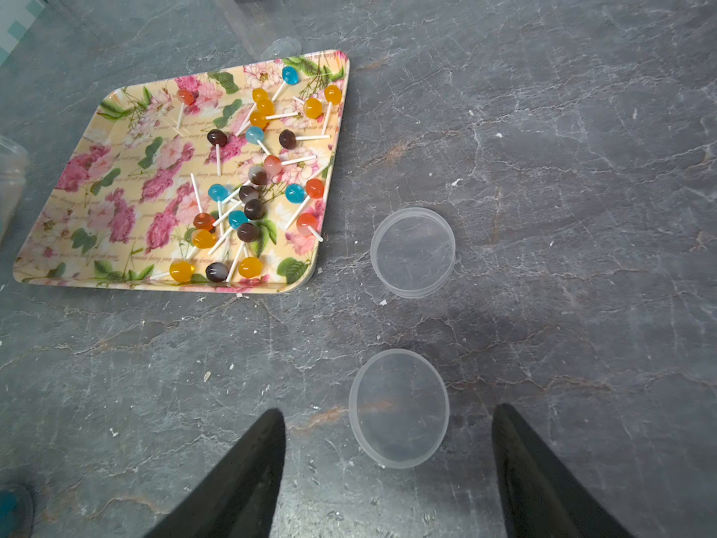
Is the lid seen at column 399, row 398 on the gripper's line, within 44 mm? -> Nope
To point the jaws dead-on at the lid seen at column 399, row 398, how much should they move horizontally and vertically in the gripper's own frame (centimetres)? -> 1 cm right / 5 cm down
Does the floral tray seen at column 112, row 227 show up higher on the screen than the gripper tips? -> Yep
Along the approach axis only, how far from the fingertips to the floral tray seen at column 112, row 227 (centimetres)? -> ~20 cm
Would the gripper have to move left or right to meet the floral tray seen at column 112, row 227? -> Left
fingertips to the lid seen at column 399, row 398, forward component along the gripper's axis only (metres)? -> ~0.06 m
